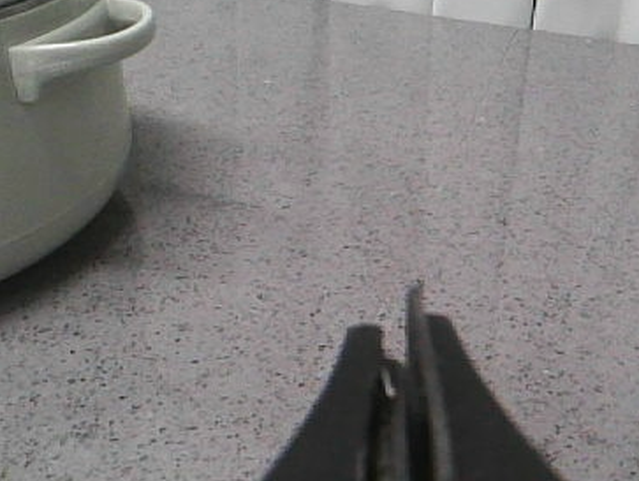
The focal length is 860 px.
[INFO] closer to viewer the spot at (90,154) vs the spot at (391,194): spot at (90,154)
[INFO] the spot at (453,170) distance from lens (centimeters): 52.4
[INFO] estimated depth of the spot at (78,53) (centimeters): 35.4
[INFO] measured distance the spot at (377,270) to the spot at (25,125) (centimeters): 17.7
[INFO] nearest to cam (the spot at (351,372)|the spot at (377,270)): spot at (351,372)
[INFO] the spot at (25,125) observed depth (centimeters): 37.2
